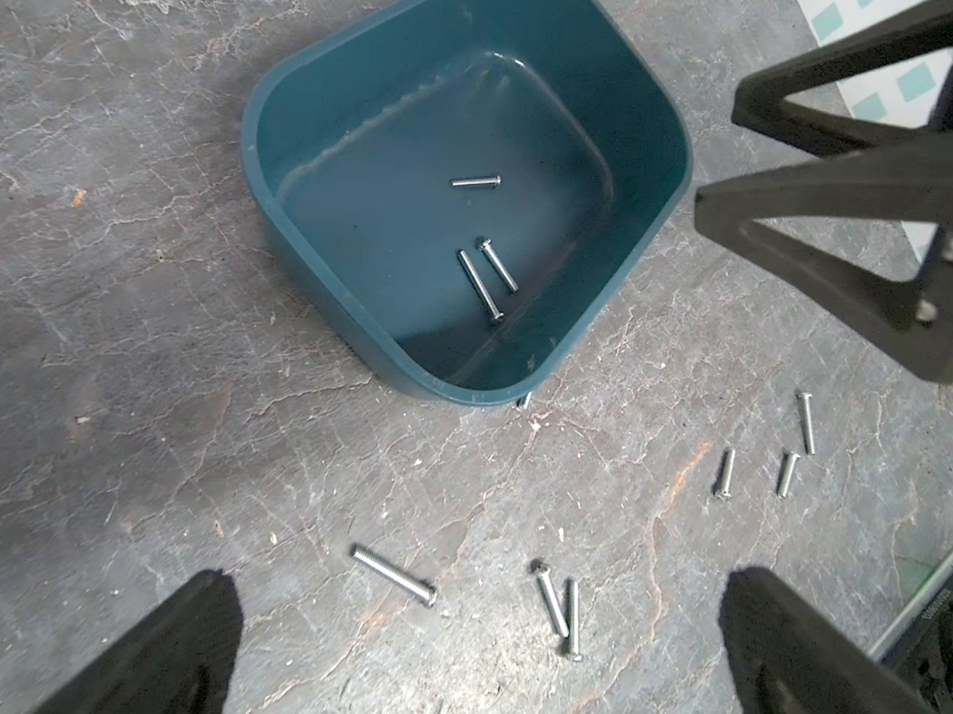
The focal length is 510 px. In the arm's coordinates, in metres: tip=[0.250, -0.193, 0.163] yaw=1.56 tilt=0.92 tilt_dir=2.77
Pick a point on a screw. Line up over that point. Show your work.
Screw: pixel (418, 588)
Where the gripper would land: (327, 557)
Error right in the image ~ 0.040 m
Error up in the image ~ -0.012 m
Image right, in the arm's axes = (cos(yaw), sin(yaw)) = (cos(1.56), sin(1.56)) = (0.011, 1.000)
Image up, in the arm's axes = (-sin(yaw), cos(yaw)) = (-1.000, 0.011)
Move = error right * image right + error up * image up = 0.040 * (0.011, 1.000) + (-0.012) * (-1.000, 0.011) = (0.012, 0.040) m
New position = tip + move = (0.250, -0.193) + (0.012, 0.040) = (0.262, -0.153) m
Distance to move = sqrt(0.012**2 + 0.040**2) = 0.042 m
Lined up before the move (within 0.02 m)? 0.042 >= 0.02, so no
